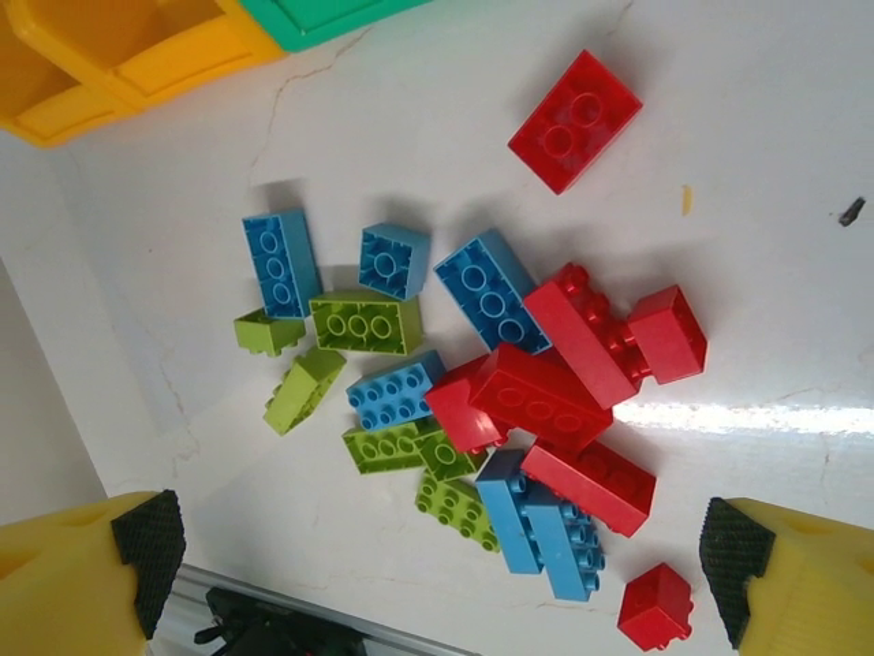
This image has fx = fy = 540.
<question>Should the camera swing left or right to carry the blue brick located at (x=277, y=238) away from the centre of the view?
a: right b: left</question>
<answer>a</answer>
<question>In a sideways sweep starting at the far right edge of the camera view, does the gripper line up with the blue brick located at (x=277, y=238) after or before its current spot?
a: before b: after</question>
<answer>b</answer>
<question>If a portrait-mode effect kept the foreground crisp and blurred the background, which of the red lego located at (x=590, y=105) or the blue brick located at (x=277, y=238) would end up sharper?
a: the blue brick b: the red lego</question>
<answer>b</answer>
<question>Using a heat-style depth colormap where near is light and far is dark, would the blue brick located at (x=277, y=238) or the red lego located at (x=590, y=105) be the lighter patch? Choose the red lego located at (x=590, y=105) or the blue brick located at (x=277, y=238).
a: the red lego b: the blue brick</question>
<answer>a</answer>
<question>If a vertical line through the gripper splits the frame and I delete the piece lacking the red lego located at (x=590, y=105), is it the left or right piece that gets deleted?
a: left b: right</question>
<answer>a</answer>
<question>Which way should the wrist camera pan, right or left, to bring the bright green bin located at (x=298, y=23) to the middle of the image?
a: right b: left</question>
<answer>b</answer>
